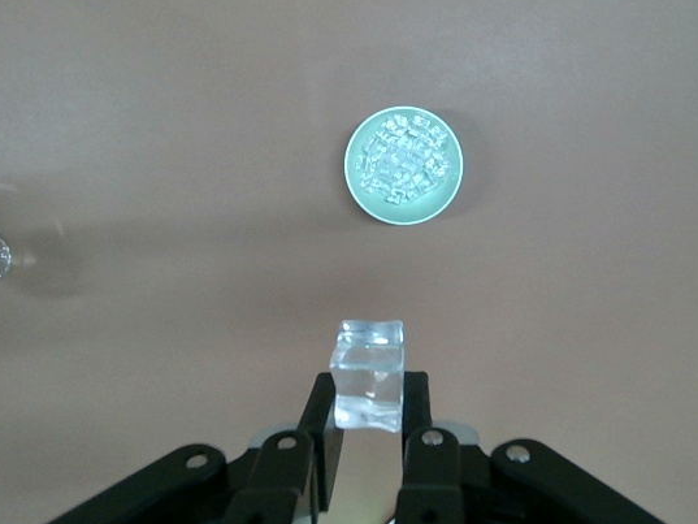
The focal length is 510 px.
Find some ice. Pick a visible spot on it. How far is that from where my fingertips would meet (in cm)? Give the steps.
Where the fingertips would meet: at (371, 399), depth ≈ 16.4 cm
Ice: at (368, 356), depth ≈ 15.9 cm
Forward = object depth - fingertip depth = 15.9 - 16.4 = -0.5 cm
Right of the fingertips ≈ -0.1 cm
Down from the fingertips ≈ -1.5 cm
Distance = sqrt(forward^2 + right^2 + down^2) = sqrt((-0.5)^2 + (-0.1)^2 + (-1.5)^2) = 1.6 cm
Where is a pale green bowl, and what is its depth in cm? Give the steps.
Pixel: (411, 213)
Edges: (345, 165), (462, 165)
Size in pixels = 462 - 345 = 117 px
Real size ≈ 13.6 cm
Distance from the camera = focal length * real size / size in pixels = 510 * 13.6 / 117 = 59.3 cm
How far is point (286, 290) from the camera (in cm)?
65.3
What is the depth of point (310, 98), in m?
0.610
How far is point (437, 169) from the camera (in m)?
0.598
